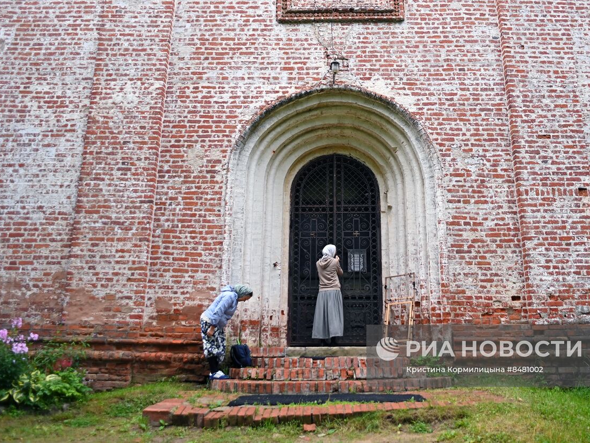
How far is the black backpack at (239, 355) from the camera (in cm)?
608.6
